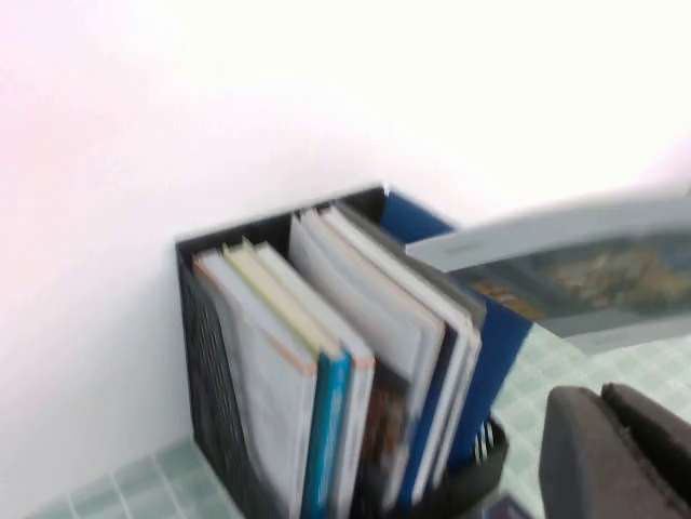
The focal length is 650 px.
Question: depth of point (x=252, y=229)
Answer: ~65.0 cm

Question: Okay, point (x=525, y=444) versus point (x=588, y=412): which one's closer to the camera?
Answer: point (x=588, y=412)

Question: How far do you reckon point (x=14, y=144) is from point (x=41, y=127)?
Answer: ~2.3 cm

Question: What's the distance to point (x=157, y=314) from the camera position?
Answer: ~64.7 cm

Question: Camera distance of point (x=114, y=450)?
Answer: ~71.5 cm

Question: Where along the depth axis is point (x=41, y=127), counting from the camera?
Answer: ~49.5 cm

Question: How far is point (x=14, y=144) from where the picture was taken?
Answer: ~49.1 cm

